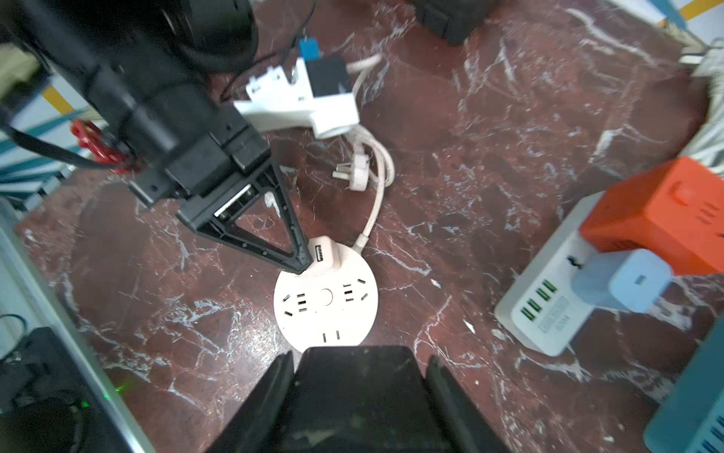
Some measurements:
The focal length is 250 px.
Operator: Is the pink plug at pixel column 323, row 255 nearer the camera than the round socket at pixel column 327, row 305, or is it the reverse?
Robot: The pink plug.
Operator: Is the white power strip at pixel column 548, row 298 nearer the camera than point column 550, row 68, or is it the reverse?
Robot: The white power strip at pixel column 548, row 298.
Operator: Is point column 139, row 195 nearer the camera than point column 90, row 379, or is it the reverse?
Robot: Point column 139, row 195.
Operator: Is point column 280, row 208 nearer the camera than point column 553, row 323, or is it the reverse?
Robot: Point column 280, row 208.
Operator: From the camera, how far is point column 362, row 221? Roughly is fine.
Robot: 0.28 m.
